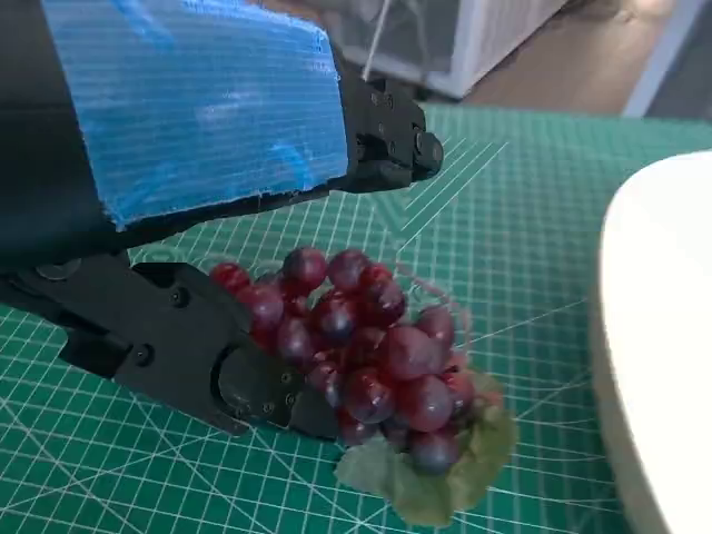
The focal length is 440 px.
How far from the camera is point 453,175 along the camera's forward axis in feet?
1.06

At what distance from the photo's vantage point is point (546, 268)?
26.1 centimetres

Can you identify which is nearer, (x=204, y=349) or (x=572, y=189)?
(x=204, y=349)

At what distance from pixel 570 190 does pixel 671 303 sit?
4.43 inches

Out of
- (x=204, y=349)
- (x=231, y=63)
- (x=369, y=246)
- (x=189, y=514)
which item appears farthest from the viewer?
(x=369, y=246)

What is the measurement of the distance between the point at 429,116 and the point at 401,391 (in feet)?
0.96

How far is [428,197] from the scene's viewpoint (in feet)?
1.00

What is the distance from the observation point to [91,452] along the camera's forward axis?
0.20 meters

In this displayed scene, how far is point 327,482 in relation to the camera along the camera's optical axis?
18.7 cm

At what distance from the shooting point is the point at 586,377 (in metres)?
0.21

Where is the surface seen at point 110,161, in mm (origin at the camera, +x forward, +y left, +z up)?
(53, 30, 13)

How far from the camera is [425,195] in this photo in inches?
12.10

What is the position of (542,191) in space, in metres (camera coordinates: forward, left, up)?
(0.307, -0.133, 0.055)

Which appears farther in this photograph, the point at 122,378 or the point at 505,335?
the point at 505,335

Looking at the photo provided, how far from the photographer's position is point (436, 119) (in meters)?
0.37

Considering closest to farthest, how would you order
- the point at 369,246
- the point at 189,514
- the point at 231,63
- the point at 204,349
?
the point at 231,63, the point at 204,349, the point at 189,514, the point at 369,246

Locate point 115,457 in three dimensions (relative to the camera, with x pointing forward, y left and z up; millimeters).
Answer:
(195, 108, -85)

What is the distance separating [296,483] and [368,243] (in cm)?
14.6

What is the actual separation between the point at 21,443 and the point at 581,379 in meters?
0.27

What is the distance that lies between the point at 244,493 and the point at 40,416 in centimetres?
10.9

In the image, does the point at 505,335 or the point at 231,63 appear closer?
the point at 231,63

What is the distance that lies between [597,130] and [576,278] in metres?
0.17

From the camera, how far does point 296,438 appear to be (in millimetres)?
200
